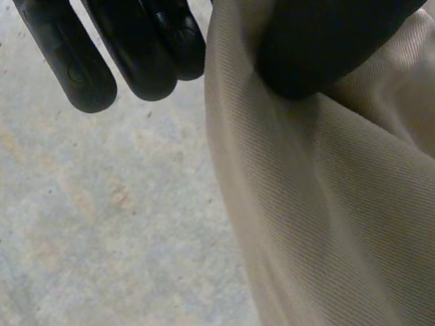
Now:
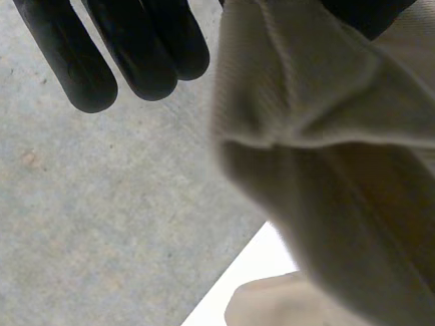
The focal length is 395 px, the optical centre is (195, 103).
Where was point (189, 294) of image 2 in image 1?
out of view
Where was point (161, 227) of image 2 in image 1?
[254, 309]
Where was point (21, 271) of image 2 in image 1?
[89, 324]
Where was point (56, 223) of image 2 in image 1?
[136, 277]
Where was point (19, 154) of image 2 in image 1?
[110, 191]
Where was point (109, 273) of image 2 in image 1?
out of view
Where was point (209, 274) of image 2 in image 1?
out of view
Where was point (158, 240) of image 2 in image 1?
[248, 325]
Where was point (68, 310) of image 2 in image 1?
out of view
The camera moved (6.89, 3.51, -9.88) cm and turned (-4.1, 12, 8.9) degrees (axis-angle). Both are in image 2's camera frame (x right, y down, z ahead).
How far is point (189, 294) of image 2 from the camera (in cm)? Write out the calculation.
Same point in image 1: out of view, so can't triangulate
Estimated depth ~ 72.6 cm
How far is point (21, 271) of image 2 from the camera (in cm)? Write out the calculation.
Same point in image 1: (89, 324)
Lens distortion: small
Corrected for the turn = (89, 324) rotated by (4.1, -12, -8.9) degrees = (36, 323)
Disparity in y = 323 - 271 = 52 px
Pixels from centre = 323 - 103 = 220 px
Depth = (focal length * move down - pixels from centre * move ahead) / disparity = (395 * 3.51 - 220 * (-9.88)) / 52 = (1386.45 - (-2173.6)) / 52 = 3560.05 / 52 = 68.5 cm
